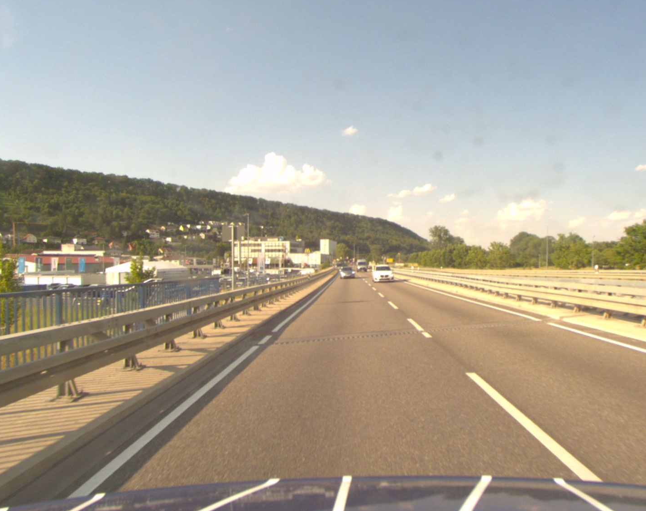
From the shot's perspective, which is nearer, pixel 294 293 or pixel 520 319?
pixel 520 319

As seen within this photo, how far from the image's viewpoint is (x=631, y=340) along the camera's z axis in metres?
8.46

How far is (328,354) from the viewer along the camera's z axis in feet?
25.4

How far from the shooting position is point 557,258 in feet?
205

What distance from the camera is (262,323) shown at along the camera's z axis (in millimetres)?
11992

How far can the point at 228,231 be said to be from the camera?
52.7ft

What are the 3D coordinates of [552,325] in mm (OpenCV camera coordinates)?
(6276, 1925, 10793)

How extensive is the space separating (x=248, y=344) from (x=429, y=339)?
4.42m

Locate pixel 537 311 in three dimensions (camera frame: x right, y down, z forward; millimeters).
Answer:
(7286, 1908, 13482)

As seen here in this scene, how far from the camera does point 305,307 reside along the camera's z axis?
17171 millimetres

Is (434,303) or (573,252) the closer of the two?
(434,303)

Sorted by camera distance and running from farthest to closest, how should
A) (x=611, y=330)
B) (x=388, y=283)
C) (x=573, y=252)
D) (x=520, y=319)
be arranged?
1. (x=573, y=252)
2. (x=388, y=283)
3. (x=520, y=319)
4. (x=611, y=330)

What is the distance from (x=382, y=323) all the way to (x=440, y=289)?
19.6 m

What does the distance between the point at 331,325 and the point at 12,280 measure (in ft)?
54.0

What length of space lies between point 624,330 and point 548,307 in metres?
2.42

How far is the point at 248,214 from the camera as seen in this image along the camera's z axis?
48600 millimetres

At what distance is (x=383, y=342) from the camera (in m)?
9.94

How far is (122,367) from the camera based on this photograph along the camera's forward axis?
5373 mm

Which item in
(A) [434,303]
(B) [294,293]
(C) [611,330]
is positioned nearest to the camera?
(C) [611,330]

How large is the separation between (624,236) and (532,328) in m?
45.2

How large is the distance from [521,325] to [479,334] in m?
2.09

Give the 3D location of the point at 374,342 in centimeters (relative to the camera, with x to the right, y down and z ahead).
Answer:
(129, 215, 1005)

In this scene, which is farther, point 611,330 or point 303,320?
point 303,320
